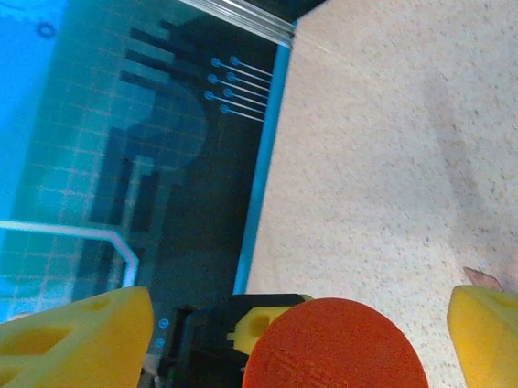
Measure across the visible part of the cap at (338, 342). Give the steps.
Actual span ~ 4.1 cm
Endpoints: (256, 342), (409, 342)
Span in pixels = 409 - 256 = 153 px
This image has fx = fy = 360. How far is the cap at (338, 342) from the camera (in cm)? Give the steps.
Depth = focal length * actual span / span in pixels = 360 * 4.1 / 153 = 9.6 cm
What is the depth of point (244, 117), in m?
0.80
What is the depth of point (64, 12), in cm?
62.1
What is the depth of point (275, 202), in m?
0.68
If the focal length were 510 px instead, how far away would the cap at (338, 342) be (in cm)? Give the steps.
Depth = focal length * actual span / span in pixels = 510 * 4.1 / 153 = 13.7 cm
